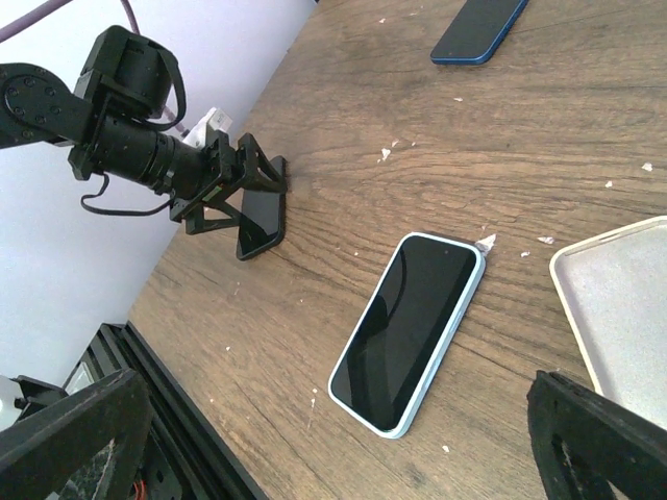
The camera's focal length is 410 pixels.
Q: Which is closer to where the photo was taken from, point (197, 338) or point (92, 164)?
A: point (92, 164)
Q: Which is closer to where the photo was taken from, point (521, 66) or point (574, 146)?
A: point (574, 146)
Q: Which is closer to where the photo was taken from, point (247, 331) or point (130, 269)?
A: point (247, 331)
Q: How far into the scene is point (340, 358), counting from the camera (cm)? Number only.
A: 33.0
